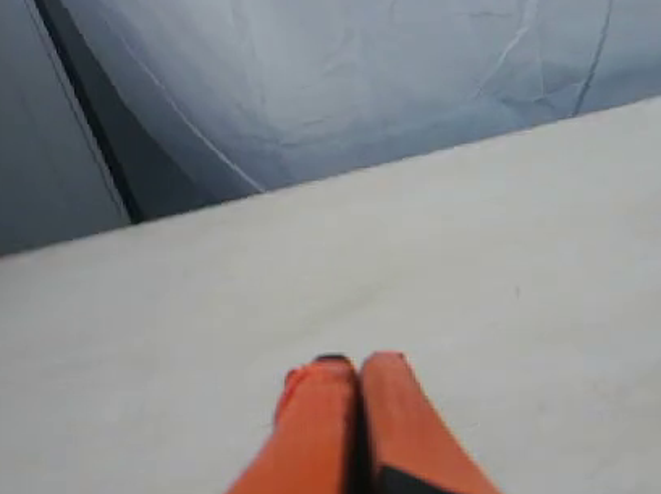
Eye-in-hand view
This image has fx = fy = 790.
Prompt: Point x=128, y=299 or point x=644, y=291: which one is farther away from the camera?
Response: Point x=128, y=299, by depth.

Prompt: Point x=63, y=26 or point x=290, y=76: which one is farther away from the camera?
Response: Point x=63, y=26, by depth.

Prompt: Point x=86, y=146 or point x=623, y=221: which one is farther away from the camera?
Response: Point x=86, y=146, by depth.

